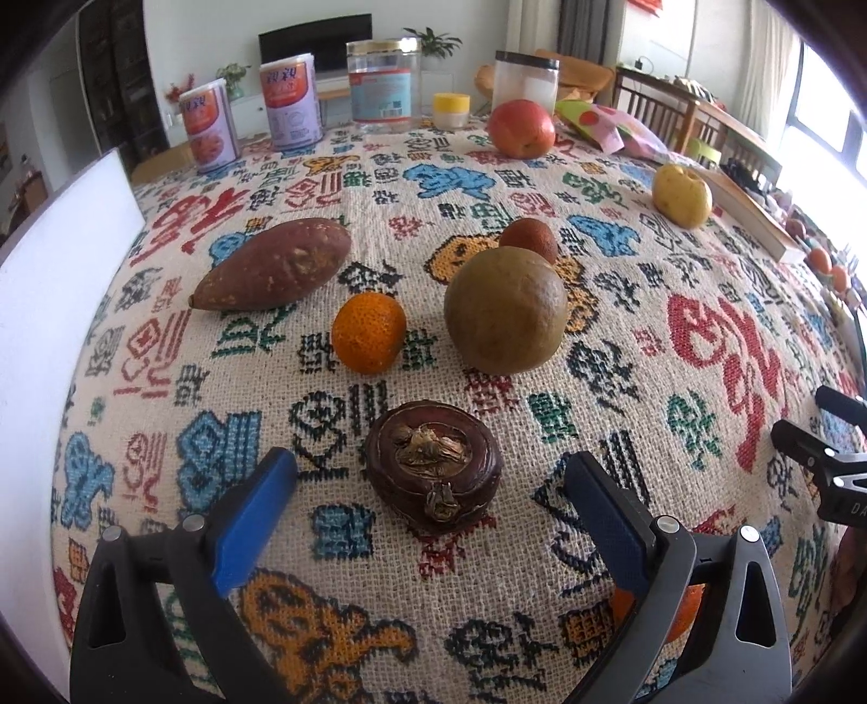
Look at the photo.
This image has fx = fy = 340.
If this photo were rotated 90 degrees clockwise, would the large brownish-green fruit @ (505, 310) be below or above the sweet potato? below
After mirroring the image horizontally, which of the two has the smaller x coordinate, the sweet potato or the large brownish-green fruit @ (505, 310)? the large brownish-green fruit
